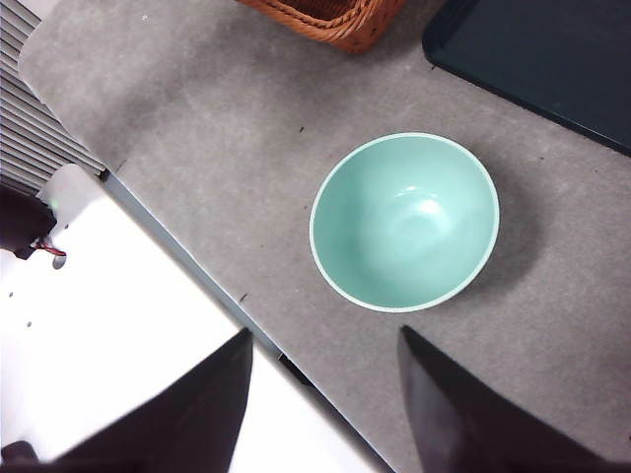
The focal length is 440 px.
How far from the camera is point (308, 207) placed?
0.373 metres

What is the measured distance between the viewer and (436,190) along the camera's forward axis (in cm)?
32.2

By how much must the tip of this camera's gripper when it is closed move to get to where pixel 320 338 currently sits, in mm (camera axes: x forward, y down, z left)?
(209, 48, 3)

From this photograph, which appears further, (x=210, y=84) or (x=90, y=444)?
(x=210, y=84)

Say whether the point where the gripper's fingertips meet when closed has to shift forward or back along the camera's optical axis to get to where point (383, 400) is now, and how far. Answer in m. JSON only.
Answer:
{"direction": "forward", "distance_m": 0.179}

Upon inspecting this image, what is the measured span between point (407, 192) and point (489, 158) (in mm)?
64

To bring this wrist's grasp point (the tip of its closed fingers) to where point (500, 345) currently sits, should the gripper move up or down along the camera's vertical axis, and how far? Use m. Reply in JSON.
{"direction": "down", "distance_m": 0.041}

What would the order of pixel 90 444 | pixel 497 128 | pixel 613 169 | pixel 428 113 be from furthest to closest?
pixel 428 113, pixel 497 128, pixel 613 169, pixel 90 444

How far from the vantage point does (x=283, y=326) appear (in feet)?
1.136

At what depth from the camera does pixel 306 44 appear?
0.430 meters

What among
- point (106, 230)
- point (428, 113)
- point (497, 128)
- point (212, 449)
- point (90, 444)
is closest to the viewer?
point (90, 444)

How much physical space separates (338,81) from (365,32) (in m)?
0.048

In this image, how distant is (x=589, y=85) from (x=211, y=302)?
0.331 meters

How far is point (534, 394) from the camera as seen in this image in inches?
10.62

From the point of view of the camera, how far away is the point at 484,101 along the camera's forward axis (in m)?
0.343

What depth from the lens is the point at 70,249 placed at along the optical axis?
1.526 feet

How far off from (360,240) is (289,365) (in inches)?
4.38

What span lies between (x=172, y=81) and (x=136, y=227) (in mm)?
169

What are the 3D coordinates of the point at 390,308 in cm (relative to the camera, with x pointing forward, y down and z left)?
(27.1, 4.5, -4.1)

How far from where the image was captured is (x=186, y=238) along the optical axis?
409mm

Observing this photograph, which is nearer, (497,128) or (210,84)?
(497,128)

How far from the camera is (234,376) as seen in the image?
10.2cm

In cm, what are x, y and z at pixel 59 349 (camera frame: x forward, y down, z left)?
(42.8, 10.9, 25.2)

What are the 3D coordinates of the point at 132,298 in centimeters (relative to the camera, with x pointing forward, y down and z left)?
(41.3, 5.8, 17.6)

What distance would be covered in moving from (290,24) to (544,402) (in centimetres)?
33.0

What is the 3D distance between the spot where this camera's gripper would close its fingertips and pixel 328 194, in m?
0.202

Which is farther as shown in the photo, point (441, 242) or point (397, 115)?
point (397, 115)
